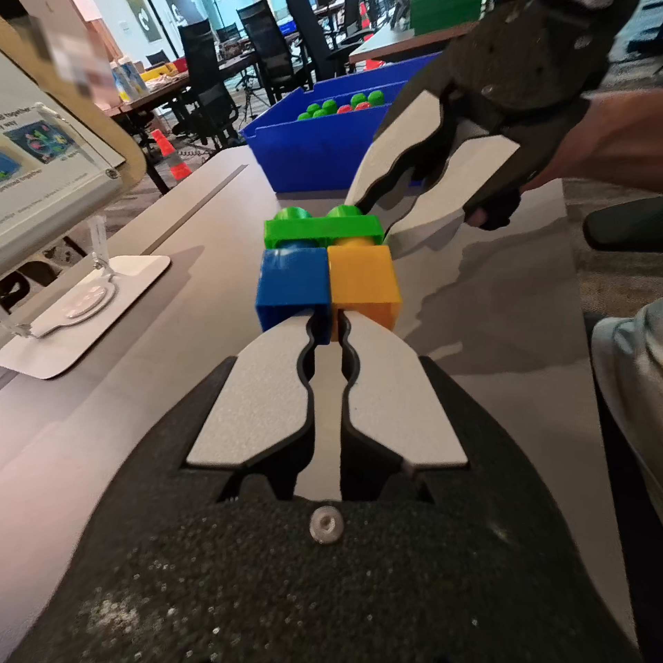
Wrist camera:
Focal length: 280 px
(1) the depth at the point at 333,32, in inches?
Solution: 134 inches.
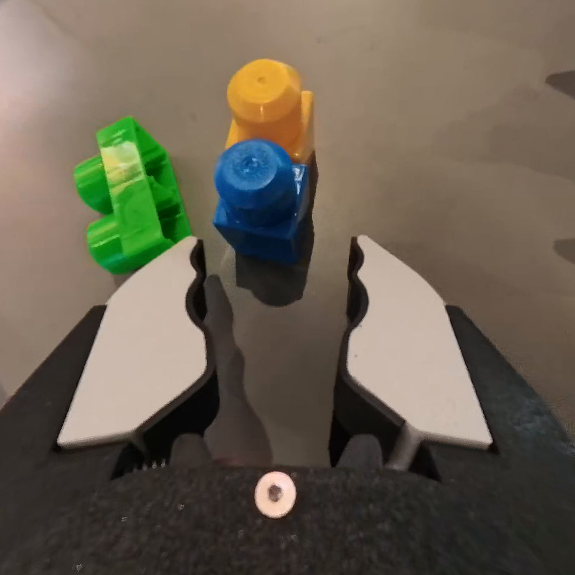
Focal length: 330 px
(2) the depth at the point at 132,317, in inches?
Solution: 3 inches.
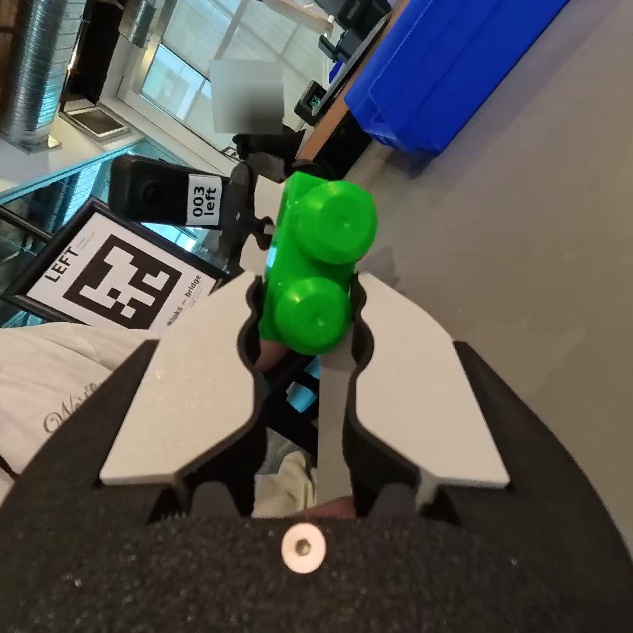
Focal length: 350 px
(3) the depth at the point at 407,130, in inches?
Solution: 14 inches.
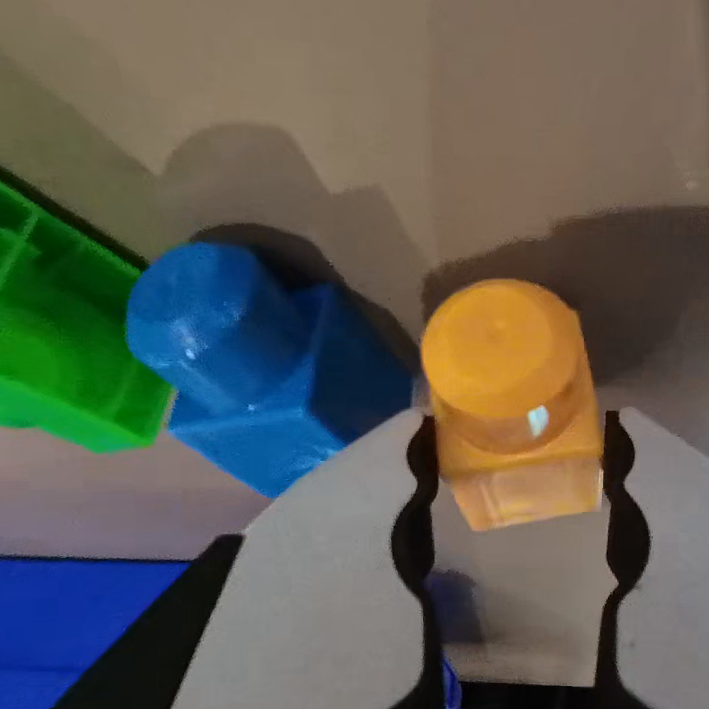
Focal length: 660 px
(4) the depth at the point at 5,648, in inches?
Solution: 12 inches.
